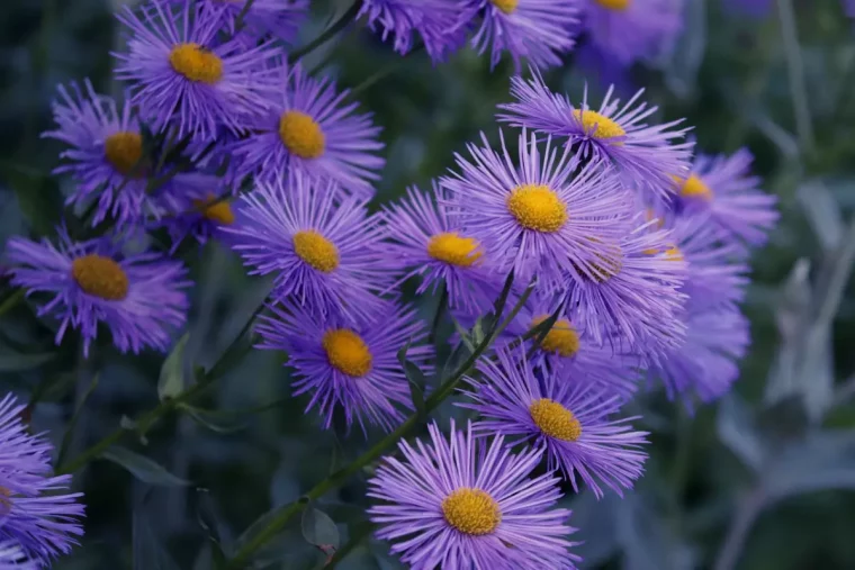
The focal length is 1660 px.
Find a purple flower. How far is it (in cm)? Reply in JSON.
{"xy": [605, 133], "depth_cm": 35.4}
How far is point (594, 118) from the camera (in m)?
0.356
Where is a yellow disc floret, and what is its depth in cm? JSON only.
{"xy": [471, 512], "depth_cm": 32.9}
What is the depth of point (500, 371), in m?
0.342
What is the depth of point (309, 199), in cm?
38.3
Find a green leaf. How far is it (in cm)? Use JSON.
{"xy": [143, 468], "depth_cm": 38.7}
